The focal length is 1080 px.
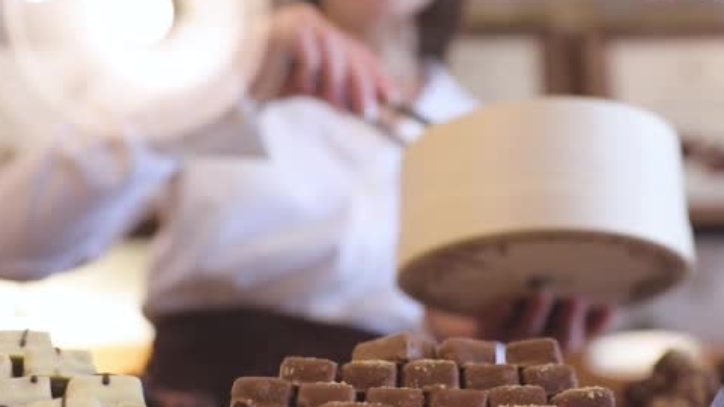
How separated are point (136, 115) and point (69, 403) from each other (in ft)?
1.87

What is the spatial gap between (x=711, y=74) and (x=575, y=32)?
1.02 ft

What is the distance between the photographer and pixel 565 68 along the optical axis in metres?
2.37

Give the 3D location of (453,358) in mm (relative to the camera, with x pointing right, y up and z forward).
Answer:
(44, -75, 524)

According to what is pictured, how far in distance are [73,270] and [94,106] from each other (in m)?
0.21

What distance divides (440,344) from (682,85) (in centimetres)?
198

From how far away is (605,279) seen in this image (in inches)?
36.7

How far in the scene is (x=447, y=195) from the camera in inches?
34.7

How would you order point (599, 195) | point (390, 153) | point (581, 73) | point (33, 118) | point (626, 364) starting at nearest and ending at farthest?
point (599, 195)
point (33, 118)
point (390, 153)
point (626, 364)
point (581, 73)

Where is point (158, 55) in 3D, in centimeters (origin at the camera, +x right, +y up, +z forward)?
(-19, 14, 101)

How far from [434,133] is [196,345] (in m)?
0.38

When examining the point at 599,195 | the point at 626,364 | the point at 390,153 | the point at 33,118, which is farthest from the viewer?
the point at 626,364

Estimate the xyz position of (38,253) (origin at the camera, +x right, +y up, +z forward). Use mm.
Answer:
(-320, -50, 1077)

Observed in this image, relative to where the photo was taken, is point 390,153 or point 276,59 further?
point 390,153

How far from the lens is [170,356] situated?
113 centimetres

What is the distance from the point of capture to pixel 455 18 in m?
1.54

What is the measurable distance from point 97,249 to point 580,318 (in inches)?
19.9

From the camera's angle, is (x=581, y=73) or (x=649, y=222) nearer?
(x=649, y=222)

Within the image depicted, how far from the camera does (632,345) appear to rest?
2011 mm

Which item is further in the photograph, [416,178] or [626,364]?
[626,364]

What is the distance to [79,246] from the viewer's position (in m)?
1.13

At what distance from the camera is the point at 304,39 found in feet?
3.12

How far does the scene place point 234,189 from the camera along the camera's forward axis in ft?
4.04
